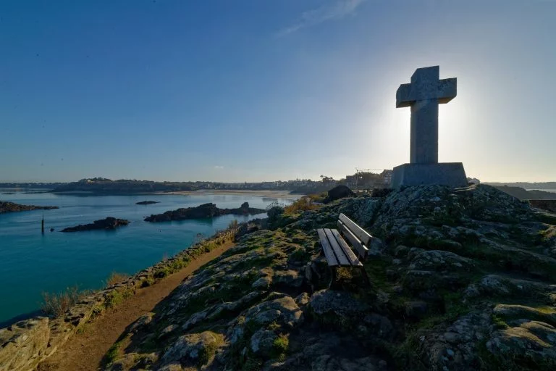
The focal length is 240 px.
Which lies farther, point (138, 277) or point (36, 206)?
point (36, 206)

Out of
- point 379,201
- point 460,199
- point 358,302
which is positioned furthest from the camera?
point 379,201

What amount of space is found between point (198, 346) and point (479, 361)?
3.95 meters

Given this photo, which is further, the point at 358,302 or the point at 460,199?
the point at 460,199

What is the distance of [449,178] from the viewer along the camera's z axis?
8.86m

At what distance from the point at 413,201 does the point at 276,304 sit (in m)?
5.65

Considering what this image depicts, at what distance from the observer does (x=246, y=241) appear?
1259cm

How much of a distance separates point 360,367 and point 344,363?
0.65 ft

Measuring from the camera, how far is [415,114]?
30.2ft

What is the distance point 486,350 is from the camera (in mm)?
2389

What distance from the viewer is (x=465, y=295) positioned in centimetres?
357

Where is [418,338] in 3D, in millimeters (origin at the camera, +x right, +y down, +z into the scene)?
(1681, 1829, 2900)

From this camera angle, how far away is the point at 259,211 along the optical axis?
61.2 meters

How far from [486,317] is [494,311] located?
0.16 meters

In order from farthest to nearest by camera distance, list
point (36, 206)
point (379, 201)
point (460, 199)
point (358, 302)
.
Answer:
point (36, 206), point (379, 201), point (460, 199), point (358, 302)

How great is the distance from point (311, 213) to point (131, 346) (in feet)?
32.6

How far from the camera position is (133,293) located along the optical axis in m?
9.05

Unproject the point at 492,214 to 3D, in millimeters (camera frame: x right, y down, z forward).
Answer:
(6033, 824, 6793)

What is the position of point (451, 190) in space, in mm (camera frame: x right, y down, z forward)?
(5801, 157, 8086)

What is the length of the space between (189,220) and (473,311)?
169ft

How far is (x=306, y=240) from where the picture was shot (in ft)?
29.6

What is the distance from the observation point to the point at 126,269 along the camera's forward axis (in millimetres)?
20484

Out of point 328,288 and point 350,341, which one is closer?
point 350,341
